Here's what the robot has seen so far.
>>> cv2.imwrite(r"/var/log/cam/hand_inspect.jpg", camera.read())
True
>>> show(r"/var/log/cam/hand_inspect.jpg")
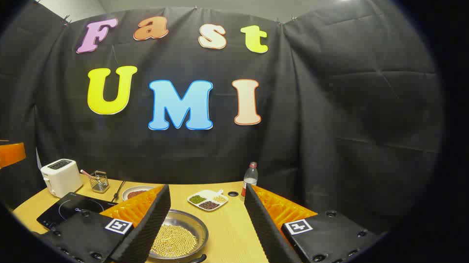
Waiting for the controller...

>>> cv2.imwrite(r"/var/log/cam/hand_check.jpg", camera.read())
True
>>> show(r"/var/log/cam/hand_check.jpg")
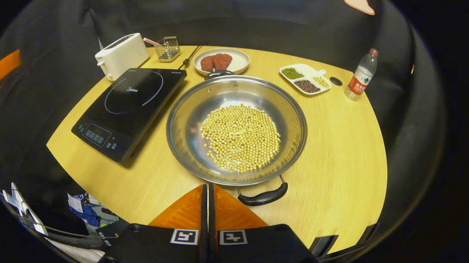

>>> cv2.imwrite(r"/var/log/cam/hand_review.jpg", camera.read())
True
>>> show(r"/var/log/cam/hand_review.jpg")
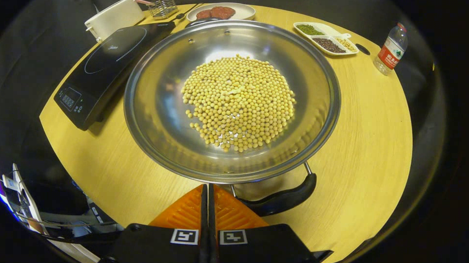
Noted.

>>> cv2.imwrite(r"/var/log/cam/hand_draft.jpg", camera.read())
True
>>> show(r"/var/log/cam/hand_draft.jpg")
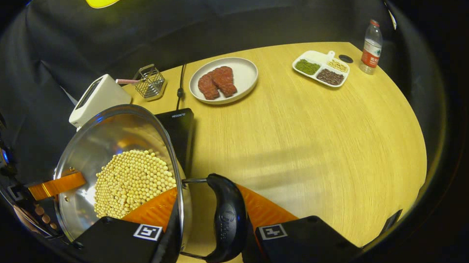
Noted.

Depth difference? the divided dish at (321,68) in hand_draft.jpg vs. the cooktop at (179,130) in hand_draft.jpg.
Around 7.4 cm.

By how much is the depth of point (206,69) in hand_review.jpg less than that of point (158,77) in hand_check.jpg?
16.8 cm.

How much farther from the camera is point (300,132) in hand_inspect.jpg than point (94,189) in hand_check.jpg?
72.0 cm.

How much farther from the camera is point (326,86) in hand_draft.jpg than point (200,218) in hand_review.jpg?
26.9 cm.

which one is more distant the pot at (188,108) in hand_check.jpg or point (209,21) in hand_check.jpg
Point (209,21) in hand_check.jpg.

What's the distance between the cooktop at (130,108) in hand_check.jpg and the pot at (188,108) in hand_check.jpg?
Around 16.2 cm.

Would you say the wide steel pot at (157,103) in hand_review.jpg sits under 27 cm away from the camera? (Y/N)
Y.

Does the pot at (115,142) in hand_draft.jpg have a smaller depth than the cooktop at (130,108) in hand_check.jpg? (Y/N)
Y.

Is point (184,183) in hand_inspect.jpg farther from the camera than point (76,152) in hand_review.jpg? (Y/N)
Y.

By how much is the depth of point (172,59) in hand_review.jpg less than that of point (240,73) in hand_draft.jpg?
24.0 cm.

